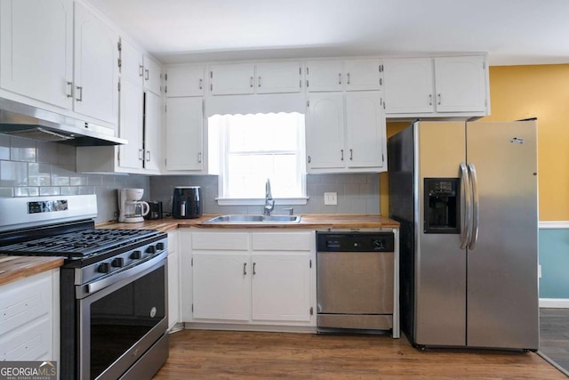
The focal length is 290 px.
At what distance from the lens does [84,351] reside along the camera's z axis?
4.25ft

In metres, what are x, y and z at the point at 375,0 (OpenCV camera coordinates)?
(0.59, -1.22, 1.88)

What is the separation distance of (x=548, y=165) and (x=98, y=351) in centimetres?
391

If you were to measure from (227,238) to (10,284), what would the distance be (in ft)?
4.70

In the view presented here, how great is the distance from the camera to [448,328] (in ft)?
6.90

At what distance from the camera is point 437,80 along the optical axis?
2.58m

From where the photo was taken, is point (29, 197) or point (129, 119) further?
point (129, 119)

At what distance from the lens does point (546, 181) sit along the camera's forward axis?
9.41 feet

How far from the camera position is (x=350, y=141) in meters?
2.62

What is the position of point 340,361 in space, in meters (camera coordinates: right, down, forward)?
(0.39, 1.19, 2.02)

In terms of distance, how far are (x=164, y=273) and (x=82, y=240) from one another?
0.59 m

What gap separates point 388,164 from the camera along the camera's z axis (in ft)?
9.00

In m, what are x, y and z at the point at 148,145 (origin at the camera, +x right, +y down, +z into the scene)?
(-1.18, -0.39, 2.53)

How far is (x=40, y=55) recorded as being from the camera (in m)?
1.54

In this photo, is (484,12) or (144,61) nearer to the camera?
(484,12)

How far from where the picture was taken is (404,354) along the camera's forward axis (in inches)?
82.5

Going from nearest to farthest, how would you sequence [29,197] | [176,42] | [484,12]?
[29,197], [484,12], [176,42]

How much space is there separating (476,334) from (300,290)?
1.29 metres

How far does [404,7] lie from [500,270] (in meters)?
1.94

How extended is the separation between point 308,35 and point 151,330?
237cm

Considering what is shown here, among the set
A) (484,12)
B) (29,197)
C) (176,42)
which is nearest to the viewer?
(29,197)

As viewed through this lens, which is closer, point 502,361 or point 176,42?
point 502,361

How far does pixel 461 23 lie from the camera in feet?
7.02
